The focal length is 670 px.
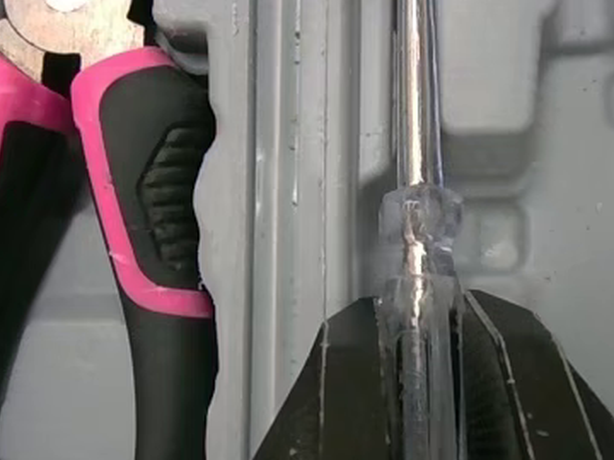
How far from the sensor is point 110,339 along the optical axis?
12.0 cm

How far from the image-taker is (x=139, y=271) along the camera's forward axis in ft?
0.364

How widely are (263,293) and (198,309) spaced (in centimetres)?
1.2

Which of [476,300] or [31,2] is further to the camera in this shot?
[31,2]

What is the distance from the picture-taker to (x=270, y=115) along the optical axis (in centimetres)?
10.7

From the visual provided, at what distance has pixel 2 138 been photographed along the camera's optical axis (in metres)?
0.118

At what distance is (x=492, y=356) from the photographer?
0.257ft

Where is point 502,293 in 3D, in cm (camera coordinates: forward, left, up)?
(10.5, -3.1, -1.0)

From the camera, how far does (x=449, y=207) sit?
0.102m

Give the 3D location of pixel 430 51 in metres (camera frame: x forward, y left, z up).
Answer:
(0.106, -0.020, 0.028)

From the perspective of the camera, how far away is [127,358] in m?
0.119

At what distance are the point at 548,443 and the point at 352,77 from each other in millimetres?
65

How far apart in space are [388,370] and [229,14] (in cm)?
6.7

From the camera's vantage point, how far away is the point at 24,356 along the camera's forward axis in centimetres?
12.5

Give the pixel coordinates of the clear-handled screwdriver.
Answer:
(408,48)

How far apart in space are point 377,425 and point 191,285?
5.3 cm

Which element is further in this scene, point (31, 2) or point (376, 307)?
point (31, 2)
